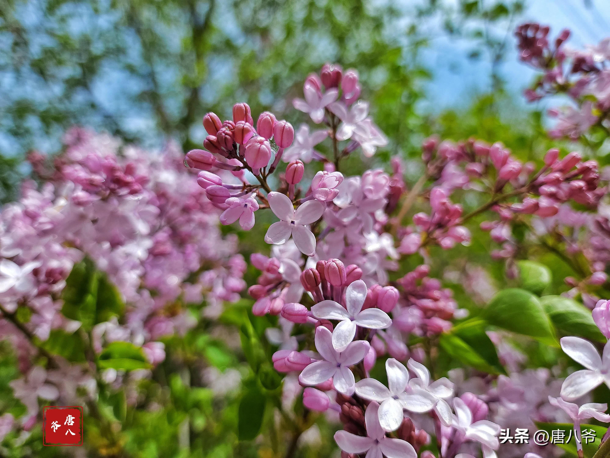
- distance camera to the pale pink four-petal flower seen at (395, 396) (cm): 8.8
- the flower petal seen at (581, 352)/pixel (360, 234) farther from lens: pixel (360, 234)
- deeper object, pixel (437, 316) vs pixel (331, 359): pixel (437, 316)
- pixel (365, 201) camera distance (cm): 11.8
